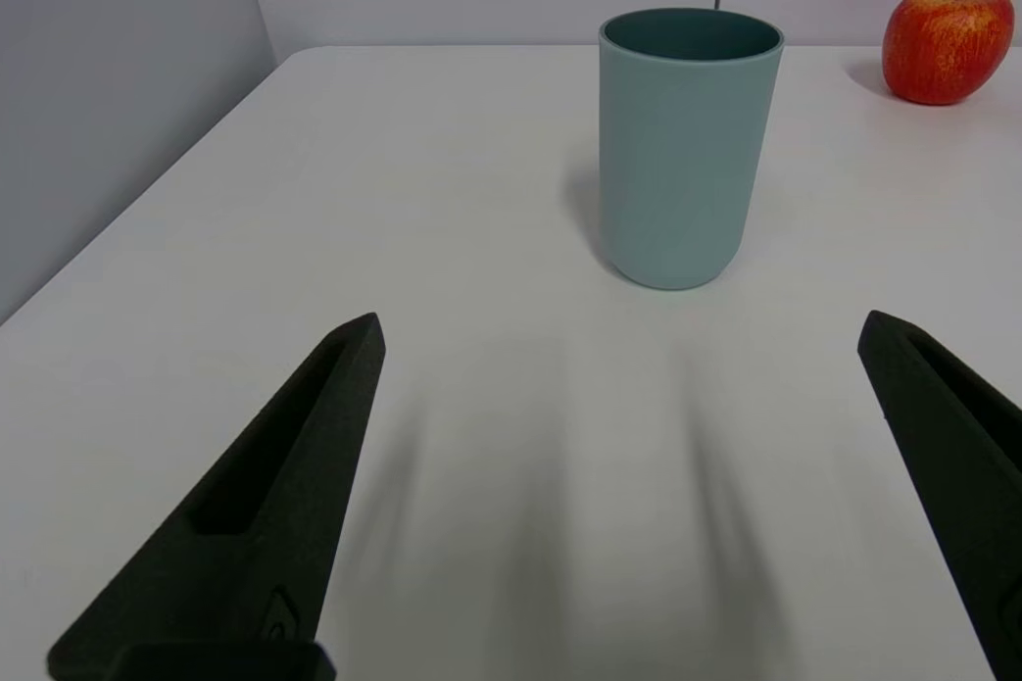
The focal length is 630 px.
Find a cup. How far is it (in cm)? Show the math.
Pixel: (689, 145)
Edges: (599, 148), (761, 148)
Size in the image = 761 - 599 = 162 px
Real size ≈ 6.6 cm
Distance from the camera = focal length × real size / size in the image = 630 × 6.6 / 162 = 25.7 cm
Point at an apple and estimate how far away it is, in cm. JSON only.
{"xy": [947, 47], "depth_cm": 42.5}
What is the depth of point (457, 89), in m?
0.49
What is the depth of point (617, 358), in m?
0.26
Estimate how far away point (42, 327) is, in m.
0.28
